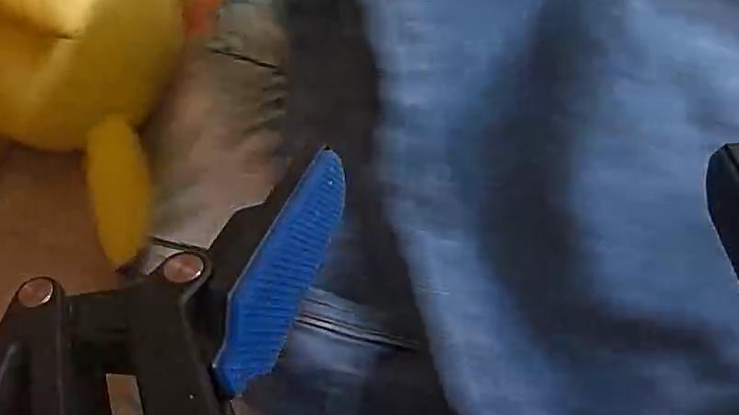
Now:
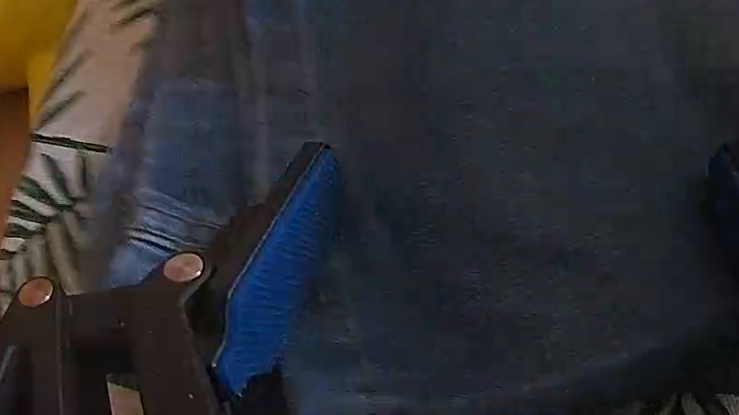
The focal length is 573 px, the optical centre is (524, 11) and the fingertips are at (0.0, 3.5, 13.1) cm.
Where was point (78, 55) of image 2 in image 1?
[192, 171]
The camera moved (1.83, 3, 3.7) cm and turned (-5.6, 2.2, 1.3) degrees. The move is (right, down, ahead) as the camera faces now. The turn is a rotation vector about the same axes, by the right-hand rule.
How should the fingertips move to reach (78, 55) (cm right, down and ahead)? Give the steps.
Same point in image 1: (192, 171)
Lens distortion: too large to triangulate
Estimated depth ≈ 15.1 cm
Right of the camera ≈ -15.2 cm
Down from the camera ≈ 1.5 cm
Offset = (right, down, depth) - fingertips = (-15.2, 1.5, 15.1) - (0.0, 3.5, 13.1) = (-15.2, -2.0, 2.0) cm
If I closed now, would that point be between the fingertips? no
